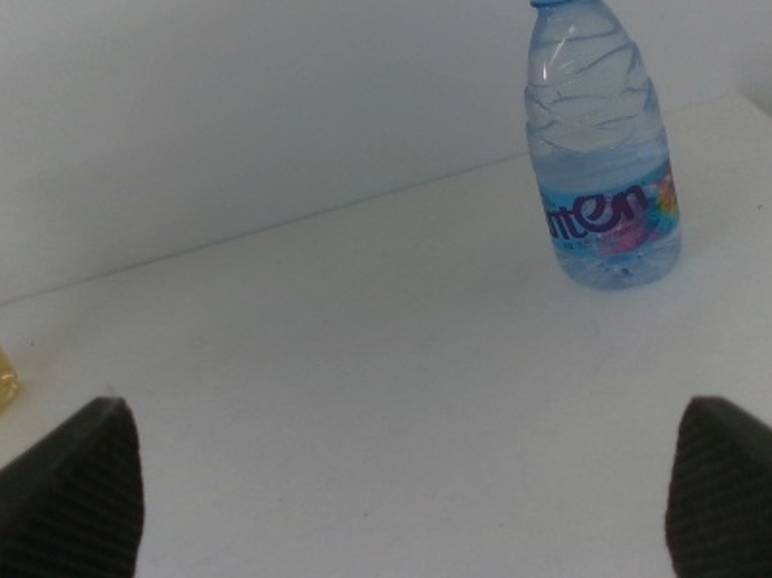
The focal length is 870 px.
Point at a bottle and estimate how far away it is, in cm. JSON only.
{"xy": [598, 145], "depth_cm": 40.3}
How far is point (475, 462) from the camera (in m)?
0.365
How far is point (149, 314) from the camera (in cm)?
59.1
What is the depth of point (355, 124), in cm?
62.5
